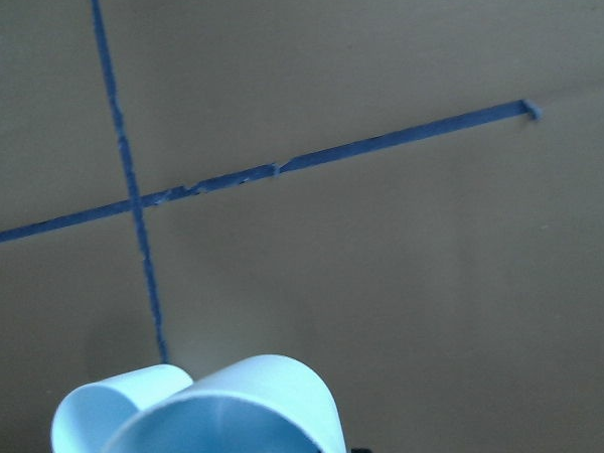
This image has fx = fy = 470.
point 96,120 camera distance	400 mm.
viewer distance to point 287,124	357 mm.
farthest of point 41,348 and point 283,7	Point 41,348.
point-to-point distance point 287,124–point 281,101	19 mm.
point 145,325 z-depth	390 mm.
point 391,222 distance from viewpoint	338 mm.
